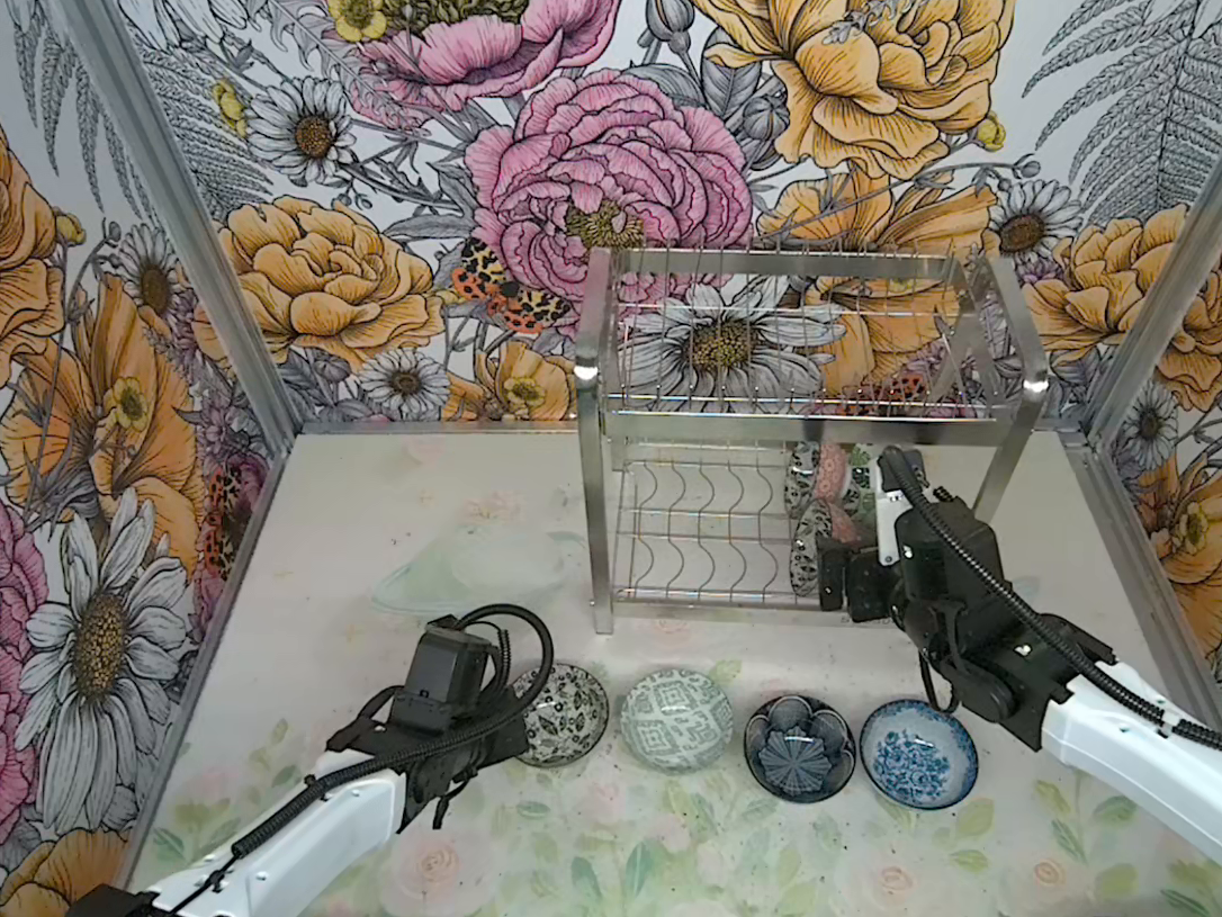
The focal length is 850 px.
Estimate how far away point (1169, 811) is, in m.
0.504
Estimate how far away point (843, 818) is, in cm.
88.2
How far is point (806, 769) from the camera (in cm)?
89.6
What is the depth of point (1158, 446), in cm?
115.6
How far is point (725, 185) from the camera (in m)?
0.988
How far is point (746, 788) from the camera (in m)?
0.896
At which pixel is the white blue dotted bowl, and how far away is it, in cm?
(917, 756), 91.0 cm
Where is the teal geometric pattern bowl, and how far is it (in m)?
(675, 720), 0.932 m
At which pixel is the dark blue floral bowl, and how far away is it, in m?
(797, 748), 0.911 m
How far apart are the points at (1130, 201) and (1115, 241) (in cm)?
4.9
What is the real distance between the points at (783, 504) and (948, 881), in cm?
47.7
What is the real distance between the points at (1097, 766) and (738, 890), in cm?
41.1
